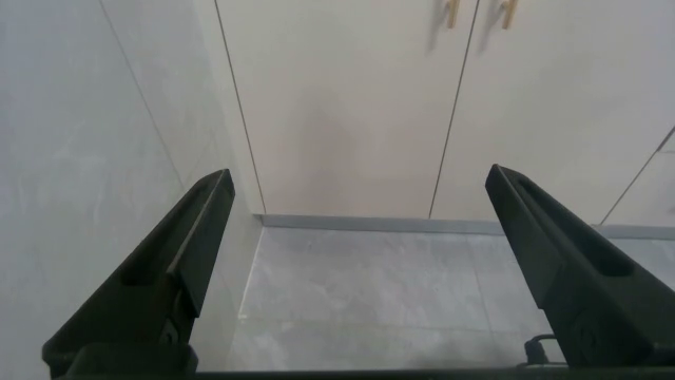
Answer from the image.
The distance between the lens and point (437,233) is eighty-nine centimetres.
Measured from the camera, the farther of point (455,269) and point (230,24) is point (455,269).
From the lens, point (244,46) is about fifty-five centimetres away.
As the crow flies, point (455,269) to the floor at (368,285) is twenty-one centimetres.
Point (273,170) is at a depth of seventy-two centimetres.
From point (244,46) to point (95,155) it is thirty centimetres.
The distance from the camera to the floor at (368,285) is eighty centimetres.
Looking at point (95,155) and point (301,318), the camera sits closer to point (95,155).
